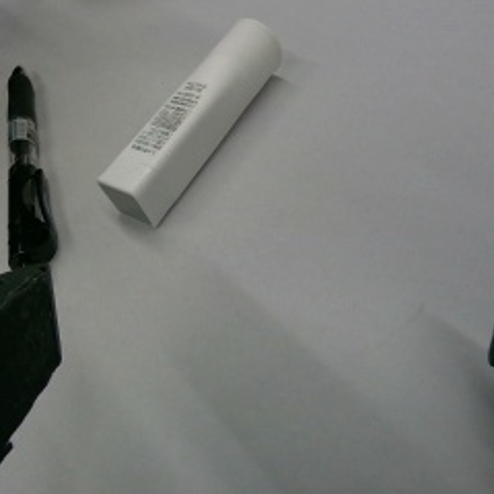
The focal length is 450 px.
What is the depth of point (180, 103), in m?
0.158
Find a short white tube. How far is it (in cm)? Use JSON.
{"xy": [155, 167], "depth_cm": 14.6}
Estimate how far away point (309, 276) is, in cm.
13.1
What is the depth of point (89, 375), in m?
0.130
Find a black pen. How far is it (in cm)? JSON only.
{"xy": [31, 231], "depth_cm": 15.8}
